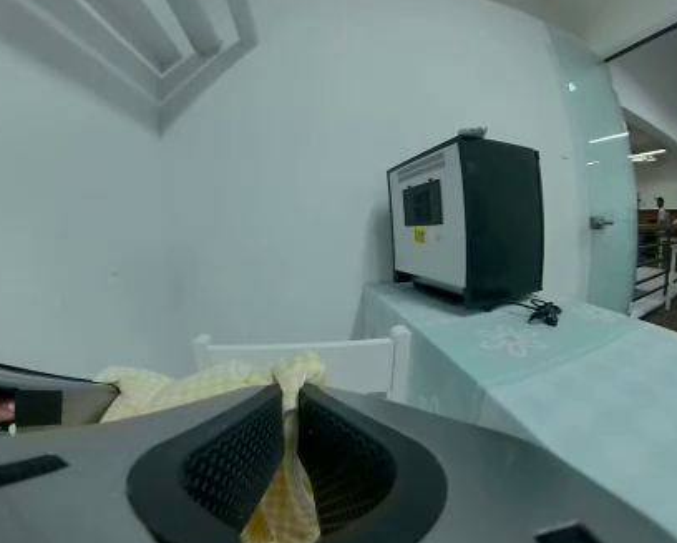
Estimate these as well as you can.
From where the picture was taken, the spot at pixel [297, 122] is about 1036 millimetres away.
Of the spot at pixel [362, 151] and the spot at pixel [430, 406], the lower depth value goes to the spot at pixel [430, 406].
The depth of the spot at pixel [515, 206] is 682 millimetres.
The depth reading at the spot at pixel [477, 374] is 415 millimetres.
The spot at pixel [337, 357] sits 397 millimetres from the camera.
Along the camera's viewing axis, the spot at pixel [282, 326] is 1160 millimetres out.
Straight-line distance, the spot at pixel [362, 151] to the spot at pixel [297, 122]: 330 millimetres.
